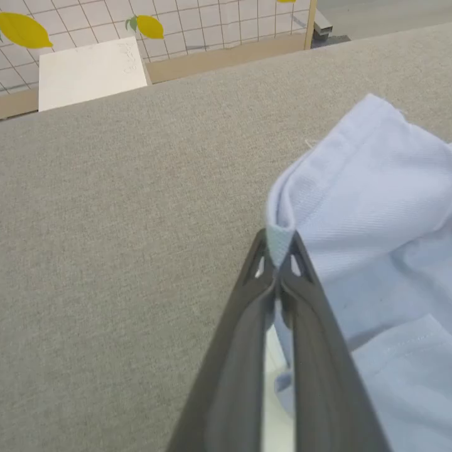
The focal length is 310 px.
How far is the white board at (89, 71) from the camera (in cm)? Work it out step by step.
Real size ≈ 22.2 cm
Edges: (38, 84), (141, 60)
Size in the image = √((141 − 38)² + (84 − 60)²) = 106 px
Distance = focal length × real size / size in the image = 310 × 22.2 / 106 = 64.9 cm
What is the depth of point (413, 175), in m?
0.16
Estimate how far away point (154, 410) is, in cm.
18.7
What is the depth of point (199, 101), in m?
0.32
